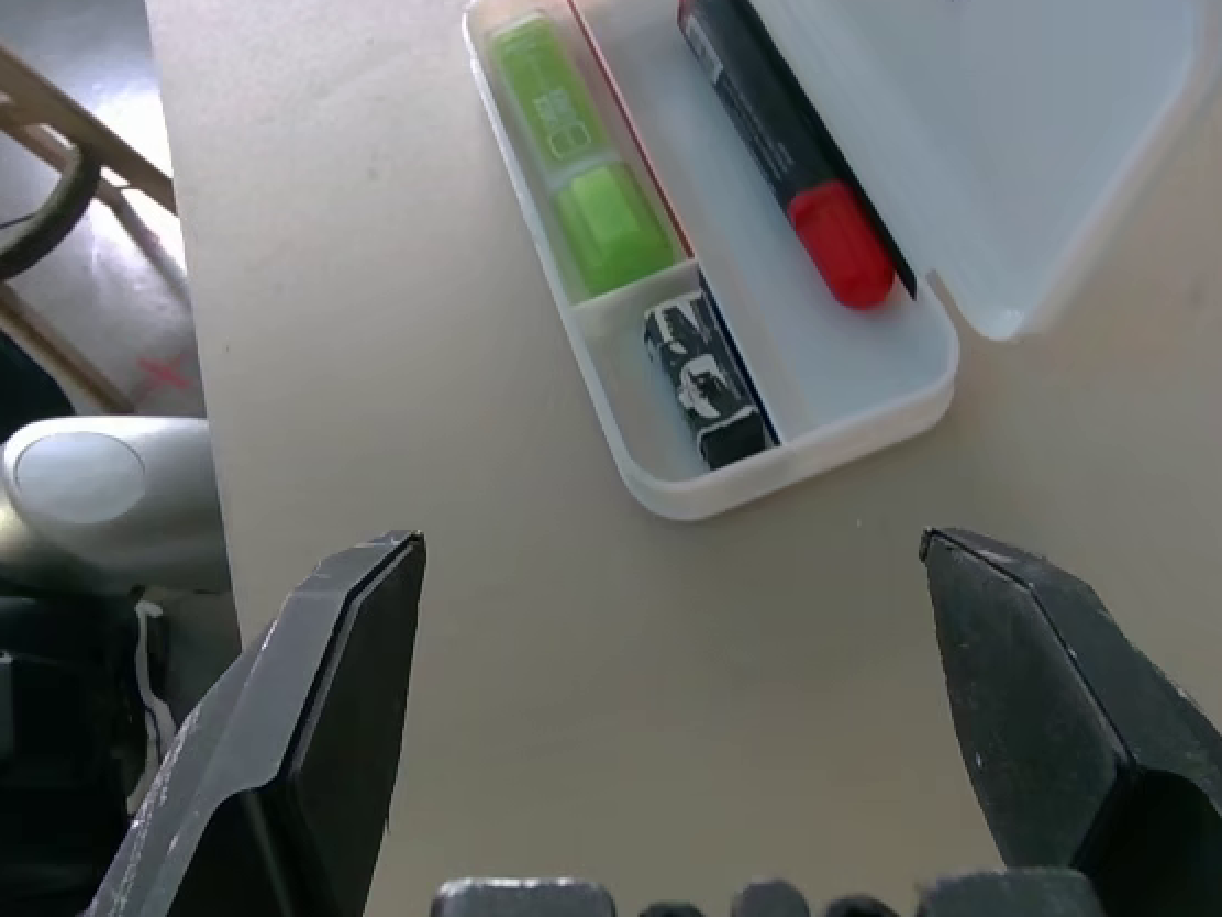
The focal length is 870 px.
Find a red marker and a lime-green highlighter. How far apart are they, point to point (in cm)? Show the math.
Red marker: at (724, 34), depth ≈ 25.9 cm
Lime-green highlighter: at (616, 238), depth ≈ 24.4 cm
Offset in the image plane ≈ 7.4 cm
Depth offset = 25.9 - 24.4 = 1.5 cm
Distance = √(offset in the image plane² + depth offset²) = √(7.4² + 1.5²) = 7.6 cm
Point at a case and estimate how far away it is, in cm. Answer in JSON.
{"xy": [1003, 117], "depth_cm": 17.9}
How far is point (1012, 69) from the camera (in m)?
0.173
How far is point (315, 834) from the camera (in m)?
0.081
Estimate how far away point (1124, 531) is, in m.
0.197
